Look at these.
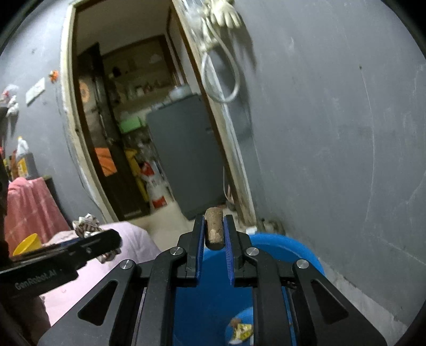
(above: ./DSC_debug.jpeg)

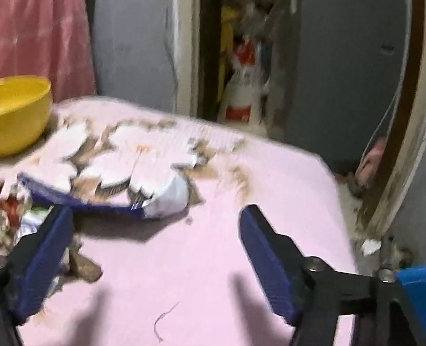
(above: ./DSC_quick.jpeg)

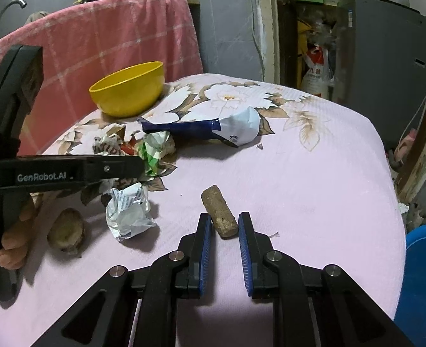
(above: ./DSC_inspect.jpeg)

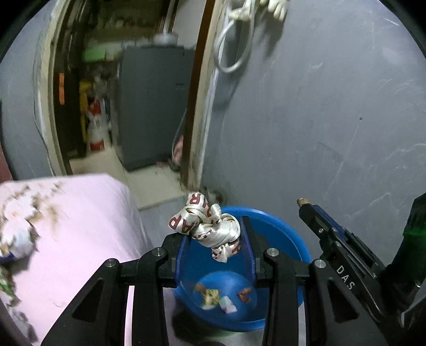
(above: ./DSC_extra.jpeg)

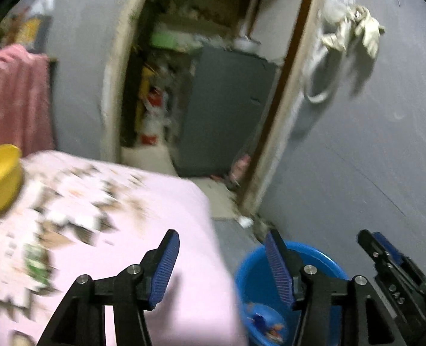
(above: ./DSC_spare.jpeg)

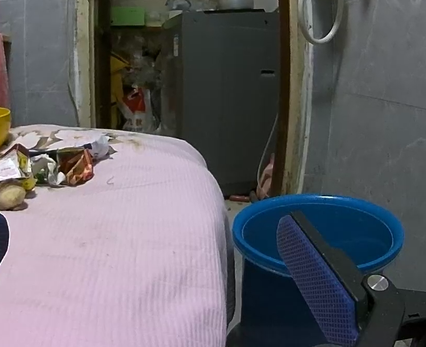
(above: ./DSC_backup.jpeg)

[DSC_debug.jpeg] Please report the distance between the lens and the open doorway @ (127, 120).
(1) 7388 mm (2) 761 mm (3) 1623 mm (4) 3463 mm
3
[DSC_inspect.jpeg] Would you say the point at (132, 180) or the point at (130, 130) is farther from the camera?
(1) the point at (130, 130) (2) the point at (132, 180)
1
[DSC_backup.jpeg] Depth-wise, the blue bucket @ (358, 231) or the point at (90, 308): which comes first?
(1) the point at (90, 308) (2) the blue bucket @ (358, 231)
1
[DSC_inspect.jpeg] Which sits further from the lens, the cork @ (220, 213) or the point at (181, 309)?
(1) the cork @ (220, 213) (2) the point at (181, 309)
1
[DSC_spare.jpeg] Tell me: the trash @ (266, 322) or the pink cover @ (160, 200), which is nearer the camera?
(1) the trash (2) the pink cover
2
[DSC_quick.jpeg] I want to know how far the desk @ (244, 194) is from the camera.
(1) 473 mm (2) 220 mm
2
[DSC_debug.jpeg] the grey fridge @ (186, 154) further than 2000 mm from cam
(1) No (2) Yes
1
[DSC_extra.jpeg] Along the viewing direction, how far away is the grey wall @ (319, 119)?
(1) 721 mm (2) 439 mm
2
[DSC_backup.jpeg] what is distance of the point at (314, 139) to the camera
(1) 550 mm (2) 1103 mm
2
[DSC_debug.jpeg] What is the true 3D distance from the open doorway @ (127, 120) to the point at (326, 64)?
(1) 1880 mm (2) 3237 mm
1
